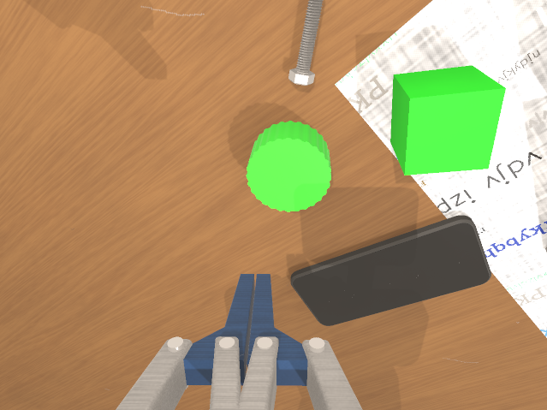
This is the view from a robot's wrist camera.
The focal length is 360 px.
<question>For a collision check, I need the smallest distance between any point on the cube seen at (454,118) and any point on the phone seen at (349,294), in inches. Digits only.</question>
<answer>2.4</answer>
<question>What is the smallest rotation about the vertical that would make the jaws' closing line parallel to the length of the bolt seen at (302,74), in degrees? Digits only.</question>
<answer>81</answer>
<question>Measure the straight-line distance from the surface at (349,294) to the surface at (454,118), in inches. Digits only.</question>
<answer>6.7</answer>
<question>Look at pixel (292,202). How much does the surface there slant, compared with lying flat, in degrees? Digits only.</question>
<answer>0</answer>
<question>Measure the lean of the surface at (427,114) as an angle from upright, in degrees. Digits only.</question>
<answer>90</answer>
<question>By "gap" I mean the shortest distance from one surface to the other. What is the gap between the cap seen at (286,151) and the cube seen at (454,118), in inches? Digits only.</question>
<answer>1.5</answer>
